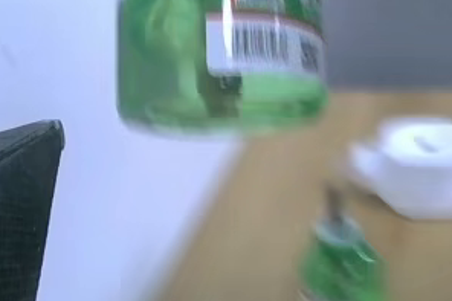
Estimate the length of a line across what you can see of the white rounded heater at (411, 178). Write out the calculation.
Physical span ≈ 6.7 cm
Endpoints: (411, 116), (411, 219)
Apparent span = 219 - 116 = 103 px
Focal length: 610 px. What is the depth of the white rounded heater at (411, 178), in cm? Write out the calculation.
Depth = focal length * physical span / apparent span = 610 * 6.7 / 103 = 39.7 cm
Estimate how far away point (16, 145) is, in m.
0.083
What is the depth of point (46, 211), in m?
0.093
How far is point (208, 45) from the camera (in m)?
0.111
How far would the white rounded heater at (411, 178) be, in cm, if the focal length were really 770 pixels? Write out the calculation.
Depth = focal length * physical span / apparent span = 770 * 6.7 / 103 = 50.1 cm
